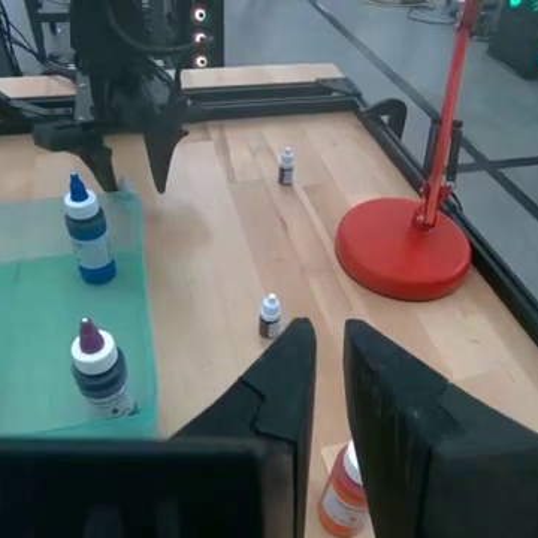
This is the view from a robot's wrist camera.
deeper object, the bigger blue bottle at <84, 211> vs the orange bottle at <342, 507>: the bigger blue bottle
breadth of the bigger blue bottle at <84, 211>: 3.2 cm
